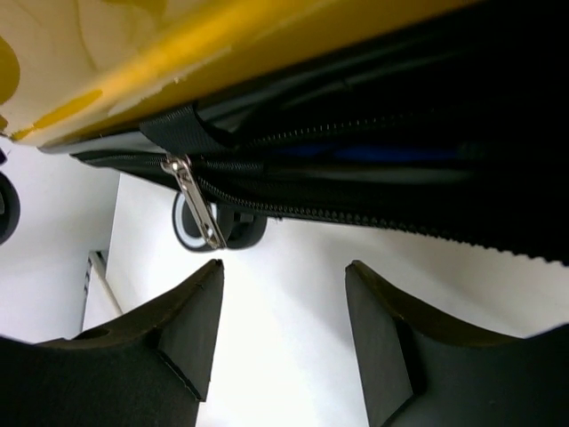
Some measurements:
the black wheel @ (188,235) offset from fingertips along pointing direction ... 0.073 m
L/R of the black wheel @ (188,235) w.r.t. gripper ... Left
